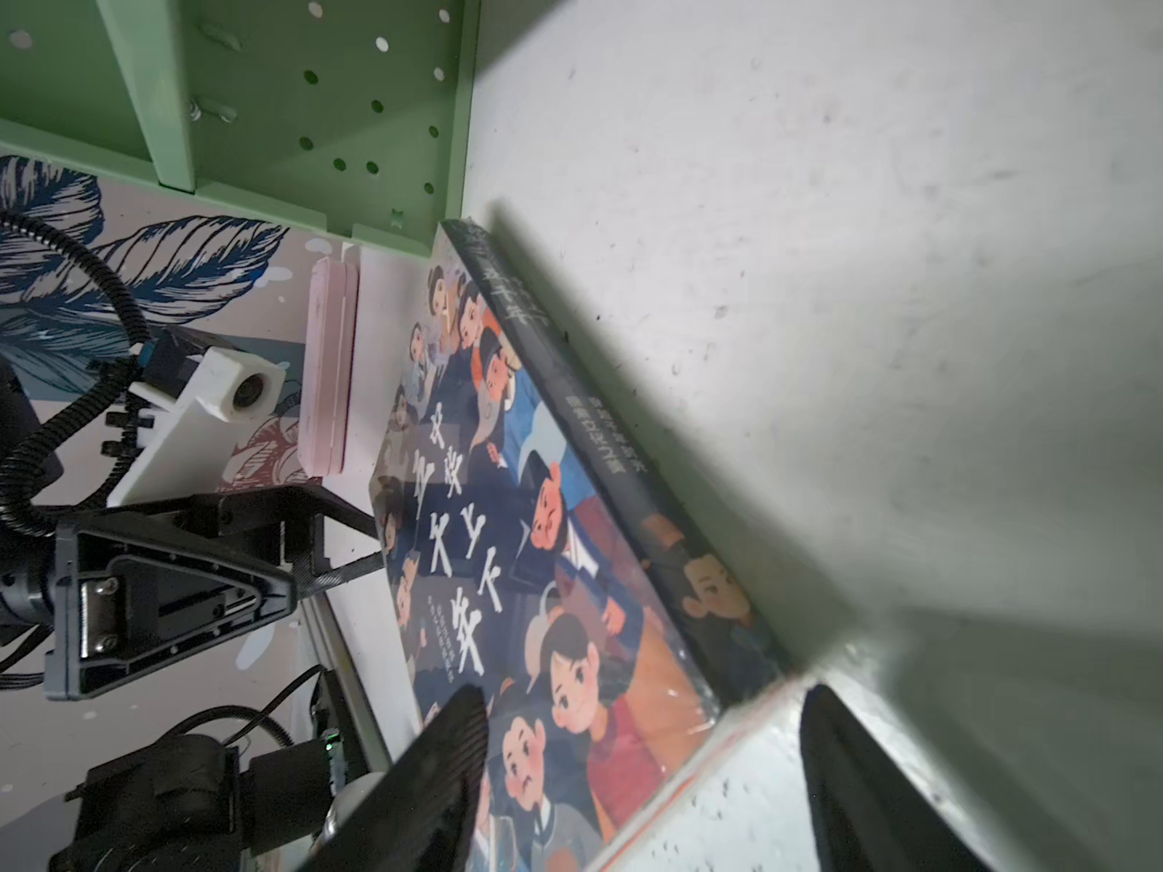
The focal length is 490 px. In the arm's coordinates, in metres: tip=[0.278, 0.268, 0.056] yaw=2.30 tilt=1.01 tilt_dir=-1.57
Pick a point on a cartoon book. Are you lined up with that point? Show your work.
Cartoon book: at (570, 601)
Going straight down, the gripper lands at: (700, 685)
Error right in the image: about -0.047 m
Error up in the image: about 0.010 m
Image right, in the arm's axes = (cos(yaw), sin(yaw)) = (cos(2.30), sin(2.30)) = (-0.666, 0.746)
Image up, in the arm's axes = (-sin(yaw), cos(yaw)) = (-0.746, -0.666)
Move = error right * image right + error up * image up = -0.047 * (-0.666, 0.746) + 0.010 * (-0.746, -0.666) = (0.024, -0.042) m
Target = tip + move = (0.278, 0.268) + (0.024, -0.042) = (0.302, 0.226) m
Length of the move = sqrt(0.024^2 + (-0.042)^2) = 0.048 m
Lined up (within 0.02 m)? 0.048 >= 0.02, so no
